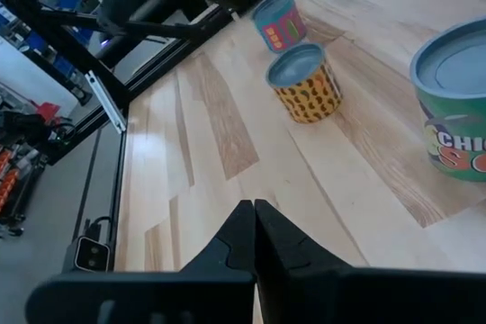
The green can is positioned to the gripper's right.
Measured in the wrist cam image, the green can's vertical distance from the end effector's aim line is 0.034 m up.
